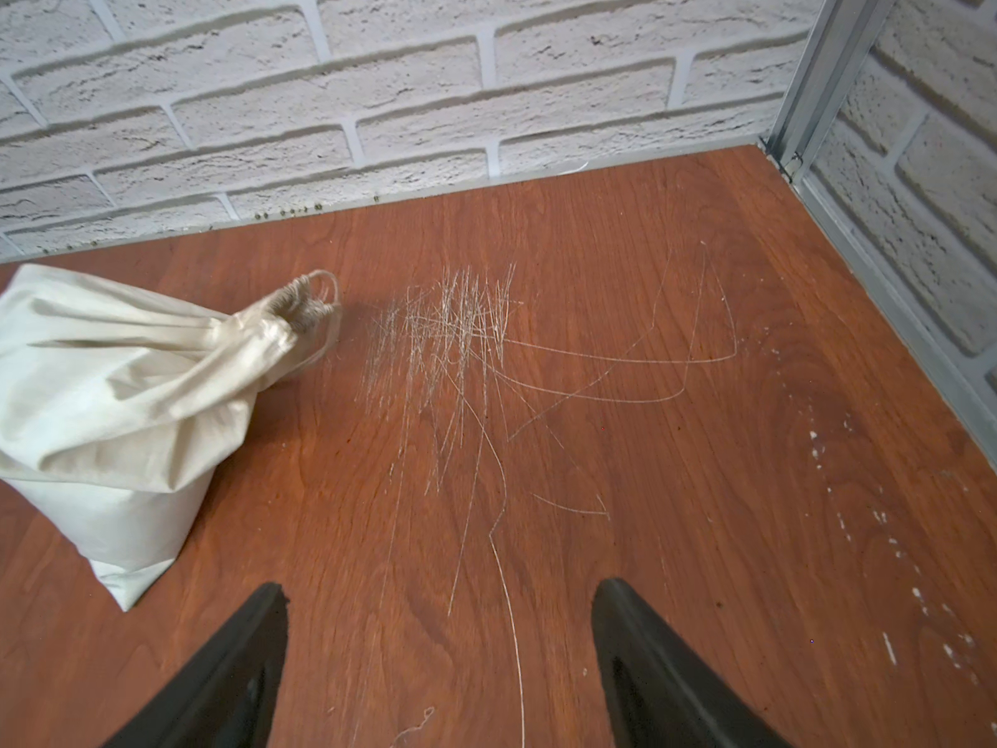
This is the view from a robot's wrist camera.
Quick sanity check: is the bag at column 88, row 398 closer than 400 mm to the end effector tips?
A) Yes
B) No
A
